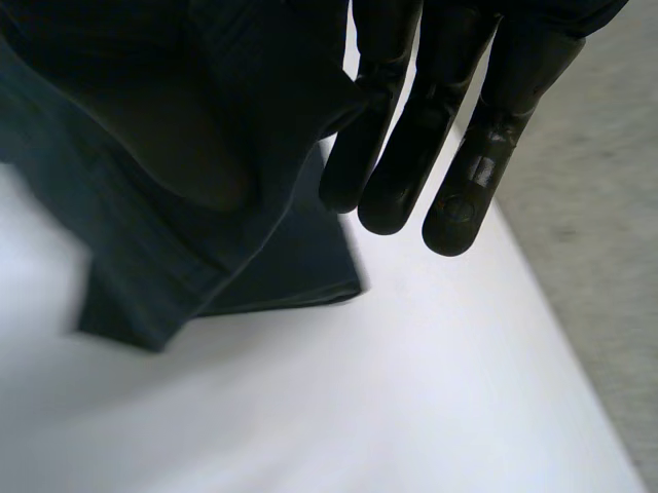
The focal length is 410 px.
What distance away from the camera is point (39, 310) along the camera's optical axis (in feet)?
0.671

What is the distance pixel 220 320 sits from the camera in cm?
26.1

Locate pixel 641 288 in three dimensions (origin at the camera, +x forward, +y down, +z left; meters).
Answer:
(0.548, 0.061, -0.431)

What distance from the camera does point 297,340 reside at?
292 millimetres

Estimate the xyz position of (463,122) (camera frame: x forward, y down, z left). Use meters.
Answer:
(0.689, -0.206, -0.235)

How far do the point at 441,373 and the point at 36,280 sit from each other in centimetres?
32.7

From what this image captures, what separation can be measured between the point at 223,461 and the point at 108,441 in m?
0.062

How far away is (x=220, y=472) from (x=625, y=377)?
0.603 m

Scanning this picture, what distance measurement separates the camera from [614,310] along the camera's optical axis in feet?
1.878

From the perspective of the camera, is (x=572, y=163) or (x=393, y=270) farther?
(x=572, y=163)

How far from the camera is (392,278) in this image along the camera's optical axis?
39.5cm

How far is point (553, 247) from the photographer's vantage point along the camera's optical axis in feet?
2.025

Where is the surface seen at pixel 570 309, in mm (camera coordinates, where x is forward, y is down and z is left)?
(612, 101, -373)

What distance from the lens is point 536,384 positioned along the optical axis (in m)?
0.491

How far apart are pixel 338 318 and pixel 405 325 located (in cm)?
8.2

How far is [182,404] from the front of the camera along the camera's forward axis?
225mm

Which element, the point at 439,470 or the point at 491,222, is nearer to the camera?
the point at 439,470

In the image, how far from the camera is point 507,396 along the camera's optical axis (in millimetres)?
435

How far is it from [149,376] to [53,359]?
0.046m

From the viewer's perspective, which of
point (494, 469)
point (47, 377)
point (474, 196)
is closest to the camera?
point (474, 196)

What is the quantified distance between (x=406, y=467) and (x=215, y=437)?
15.7 centimetres

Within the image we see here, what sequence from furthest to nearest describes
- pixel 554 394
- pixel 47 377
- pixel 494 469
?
pixel 554 394 > pixel 494 469 > pixel 47 377

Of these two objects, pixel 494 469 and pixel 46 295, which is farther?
pixel 494 469
